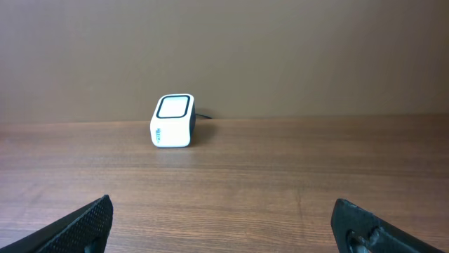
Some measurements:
The sideways correction needed to align the end effector with the white barcode scanner is 11.2 centimetres to the left.
